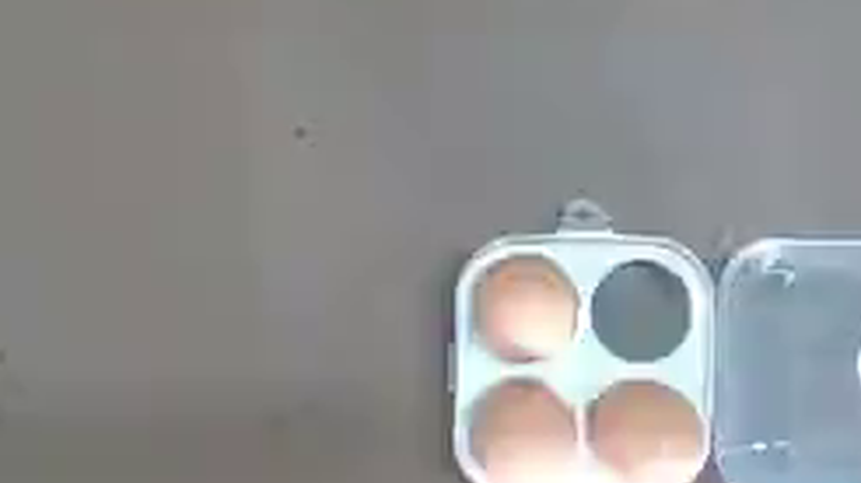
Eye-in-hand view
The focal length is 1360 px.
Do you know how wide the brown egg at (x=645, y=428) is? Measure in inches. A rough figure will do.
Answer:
2 inches
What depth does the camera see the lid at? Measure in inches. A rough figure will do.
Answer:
20 inches
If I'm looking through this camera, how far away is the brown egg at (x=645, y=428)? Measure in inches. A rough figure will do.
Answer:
21 inches
